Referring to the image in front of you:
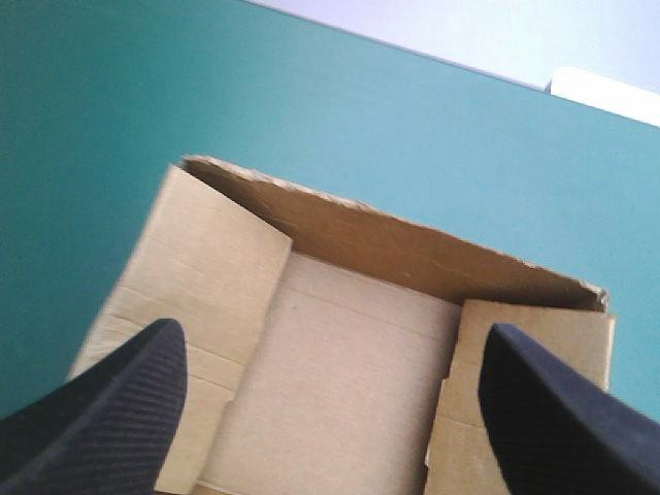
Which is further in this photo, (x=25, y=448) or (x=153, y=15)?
(x=153, y=15)

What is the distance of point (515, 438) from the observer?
4.08 inches

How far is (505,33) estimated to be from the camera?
0.513m

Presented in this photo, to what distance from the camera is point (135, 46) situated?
1.533 ft

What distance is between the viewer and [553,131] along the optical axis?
1.569 ft

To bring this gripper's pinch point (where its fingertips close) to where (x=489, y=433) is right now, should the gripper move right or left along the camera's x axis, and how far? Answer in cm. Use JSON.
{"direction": "right", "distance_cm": 3.5}

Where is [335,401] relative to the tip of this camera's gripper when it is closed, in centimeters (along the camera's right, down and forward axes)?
(0.4, 10.2, 26.3)

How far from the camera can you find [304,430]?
37.7 centimetres

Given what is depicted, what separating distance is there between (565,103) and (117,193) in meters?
0.415

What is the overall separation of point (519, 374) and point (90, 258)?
0.376 meters

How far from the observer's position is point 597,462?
0.074 metres

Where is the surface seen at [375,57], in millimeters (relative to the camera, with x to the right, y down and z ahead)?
(45, -158, 486)

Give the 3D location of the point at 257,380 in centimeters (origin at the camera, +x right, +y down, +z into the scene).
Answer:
(-5.4, 11.8, 38.5)

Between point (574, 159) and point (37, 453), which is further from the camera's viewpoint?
point (574, 159)

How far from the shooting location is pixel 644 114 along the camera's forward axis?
1.624 feet

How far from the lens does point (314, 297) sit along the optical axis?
1.343 ft

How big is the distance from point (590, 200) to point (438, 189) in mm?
137

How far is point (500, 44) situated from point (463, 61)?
0.045m

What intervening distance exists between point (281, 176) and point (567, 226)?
0.253 meters

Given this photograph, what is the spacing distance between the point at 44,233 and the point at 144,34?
20.1 centimetres

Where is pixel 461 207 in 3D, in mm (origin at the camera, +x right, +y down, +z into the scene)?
(116, -14, 445)

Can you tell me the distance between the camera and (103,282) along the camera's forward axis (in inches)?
15.65

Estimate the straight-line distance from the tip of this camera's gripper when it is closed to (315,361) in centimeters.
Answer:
28.1

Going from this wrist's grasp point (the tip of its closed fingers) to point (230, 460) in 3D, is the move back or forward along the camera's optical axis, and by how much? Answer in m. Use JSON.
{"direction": "forward", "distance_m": 0.243}

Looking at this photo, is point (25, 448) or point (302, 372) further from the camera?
point (302, 372)
